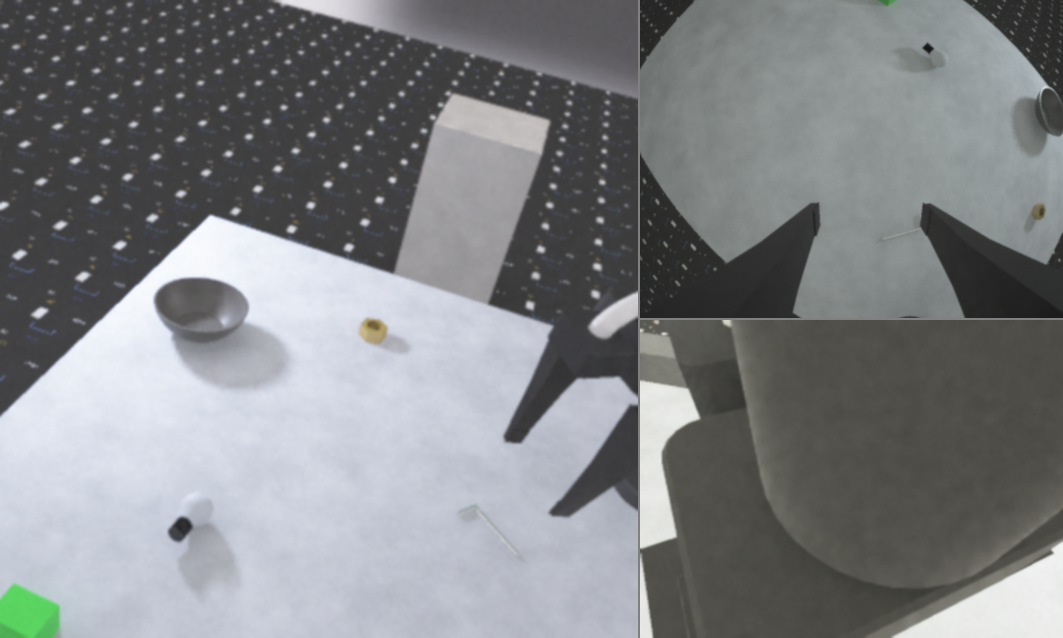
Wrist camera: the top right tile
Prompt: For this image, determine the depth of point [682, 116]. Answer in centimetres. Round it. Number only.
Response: 30

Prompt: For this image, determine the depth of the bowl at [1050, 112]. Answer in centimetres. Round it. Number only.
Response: 33

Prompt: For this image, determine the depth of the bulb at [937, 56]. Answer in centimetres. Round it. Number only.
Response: 30

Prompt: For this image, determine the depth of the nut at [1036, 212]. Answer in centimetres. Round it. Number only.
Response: 31

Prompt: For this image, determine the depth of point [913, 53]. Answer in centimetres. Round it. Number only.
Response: 33

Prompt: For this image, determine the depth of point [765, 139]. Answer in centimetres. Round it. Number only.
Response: 31

